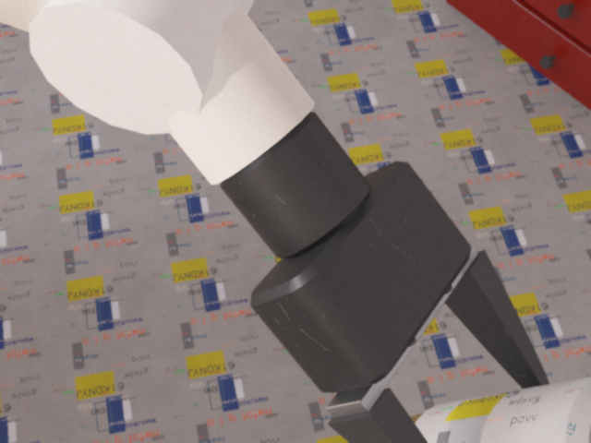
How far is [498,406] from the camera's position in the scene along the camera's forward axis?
0.402 m

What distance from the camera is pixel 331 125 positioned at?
1.794 meters

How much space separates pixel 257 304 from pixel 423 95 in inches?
59.73

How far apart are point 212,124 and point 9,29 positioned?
1701 millimetres

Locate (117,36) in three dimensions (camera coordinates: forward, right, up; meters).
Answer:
(0.329, -0.063, 0.065)

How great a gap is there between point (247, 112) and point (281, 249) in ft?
0.192

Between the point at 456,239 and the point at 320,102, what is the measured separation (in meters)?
1.442

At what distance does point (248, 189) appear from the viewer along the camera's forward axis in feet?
1.191

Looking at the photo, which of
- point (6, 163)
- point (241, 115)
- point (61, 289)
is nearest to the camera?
point (241, 115)

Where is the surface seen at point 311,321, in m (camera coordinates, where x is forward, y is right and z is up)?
(0.355, 0.006, -0.038)

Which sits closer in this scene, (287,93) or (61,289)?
(287,93)

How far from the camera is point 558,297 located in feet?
5.248

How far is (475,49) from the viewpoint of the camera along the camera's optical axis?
1.901 m

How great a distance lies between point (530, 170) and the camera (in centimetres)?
174.2

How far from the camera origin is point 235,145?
354 mm

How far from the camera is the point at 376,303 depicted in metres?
0.363

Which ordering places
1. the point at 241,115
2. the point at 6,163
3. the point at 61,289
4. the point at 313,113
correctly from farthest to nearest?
the point at 6,163
the point at 61,289
the point at 313,113
the point at 241,115

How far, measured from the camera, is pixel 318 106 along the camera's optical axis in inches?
71.57

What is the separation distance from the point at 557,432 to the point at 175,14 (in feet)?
0.704

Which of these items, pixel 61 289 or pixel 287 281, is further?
pixel 61 289

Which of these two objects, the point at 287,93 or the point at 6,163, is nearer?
the point at 287,93

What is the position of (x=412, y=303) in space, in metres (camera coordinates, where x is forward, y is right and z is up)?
(0.375, 0.047, -0.033)

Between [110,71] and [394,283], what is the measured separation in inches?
5.43
